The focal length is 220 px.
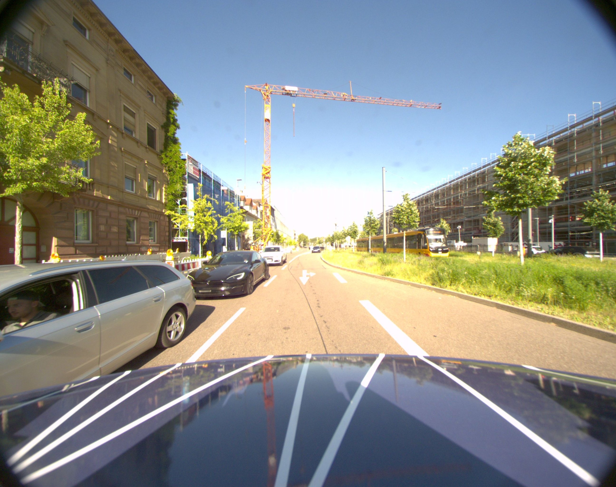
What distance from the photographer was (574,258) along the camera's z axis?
19338 mm

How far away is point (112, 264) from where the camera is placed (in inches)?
432

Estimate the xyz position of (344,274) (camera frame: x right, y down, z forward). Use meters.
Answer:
(1.89, 1.56, 11.80)

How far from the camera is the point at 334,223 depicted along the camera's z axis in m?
62.8

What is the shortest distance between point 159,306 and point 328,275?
29.2ft

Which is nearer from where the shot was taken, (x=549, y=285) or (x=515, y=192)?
(x=549, y=285)

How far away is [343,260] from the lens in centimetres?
1552

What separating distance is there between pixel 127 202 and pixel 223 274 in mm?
12970

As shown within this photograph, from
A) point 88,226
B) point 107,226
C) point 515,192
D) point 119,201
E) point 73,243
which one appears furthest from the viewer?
point 119,201

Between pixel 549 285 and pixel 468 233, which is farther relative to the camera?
pixel 468 233

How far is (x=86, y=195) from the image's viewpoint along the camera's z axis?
39.0 feet

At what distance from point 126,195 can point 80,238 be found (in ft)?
13.1

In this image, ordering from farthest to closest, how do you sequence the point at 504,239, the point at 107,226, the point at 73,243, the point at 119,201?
1. the point at 504,239
2. the point at 119,201
3. the point at 107,226
4. the point at 73,243

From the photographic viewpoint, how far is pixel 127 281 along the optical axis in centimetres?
300

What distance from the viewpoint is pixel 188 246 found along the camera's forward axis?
19226mm

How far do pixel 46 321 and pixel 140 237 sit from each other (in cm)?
1643

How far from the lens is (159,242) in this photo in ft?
58.5

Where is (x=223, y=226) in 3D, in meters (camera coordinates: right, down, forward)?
(-10.79, -2.39, 27.25)

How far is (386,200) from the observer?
2271 centimetres

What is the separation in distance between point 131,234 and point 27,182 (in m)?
11.0

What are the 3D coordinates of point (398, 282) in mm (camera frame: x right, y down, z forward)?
(3471, 1431, 8414)

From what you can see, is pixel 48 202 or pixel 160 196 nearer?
pixel 48 202

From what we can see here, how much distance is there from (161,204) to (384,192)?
68.7 ft
